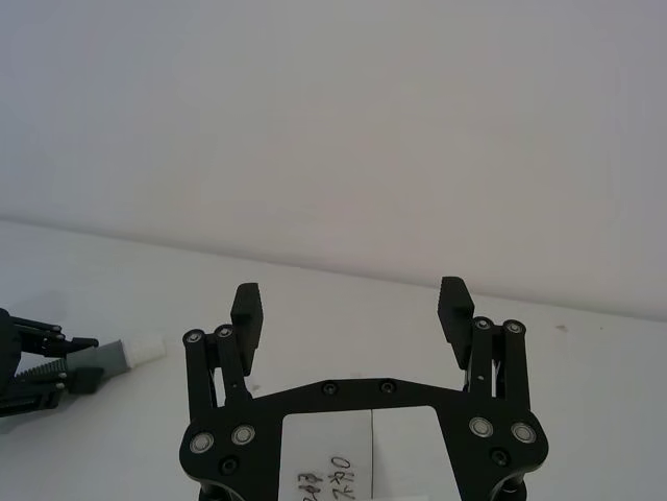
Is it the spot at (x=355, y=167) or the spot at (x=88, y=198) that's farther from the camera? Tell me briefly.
The spot at (x=88, y=198) is further away.
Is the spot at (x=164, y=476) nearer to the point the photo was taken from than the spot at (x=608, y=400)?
Yes.
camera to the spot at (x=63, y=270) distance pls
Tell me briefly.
Roughly 38.8 centimetres.
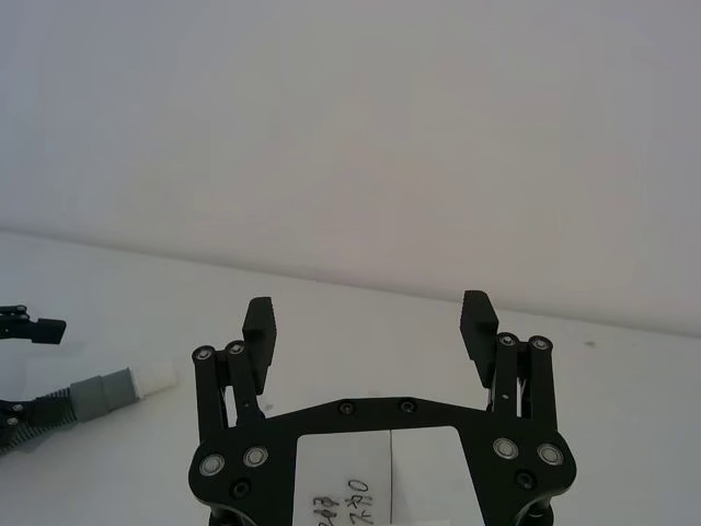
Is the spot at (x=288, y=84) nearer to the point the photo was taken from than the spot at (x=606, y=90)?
No.
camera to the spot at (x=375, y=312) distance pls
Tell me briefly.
Roughly 37.8 centimetres.
